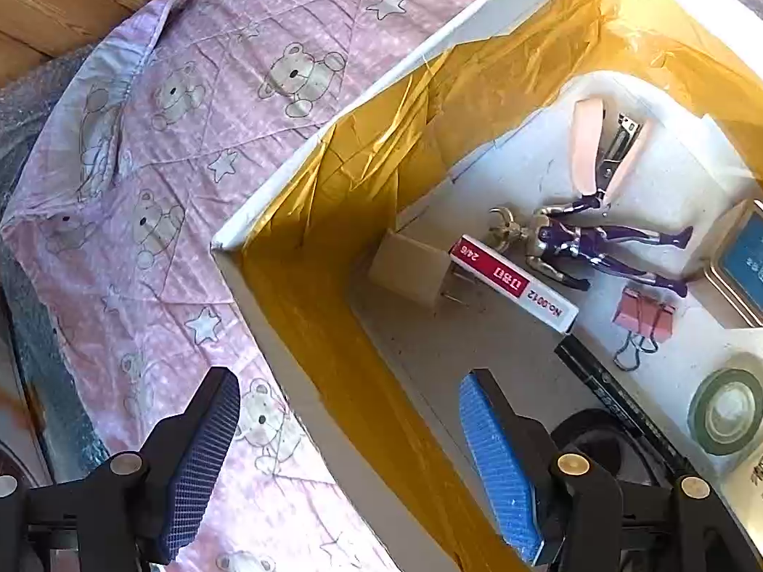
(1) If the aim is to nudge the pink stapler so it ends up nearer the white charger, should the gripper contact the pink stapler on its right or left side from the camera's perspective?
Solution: right
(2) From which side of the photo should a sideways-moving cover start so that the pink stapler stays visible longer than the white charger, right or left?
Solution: left
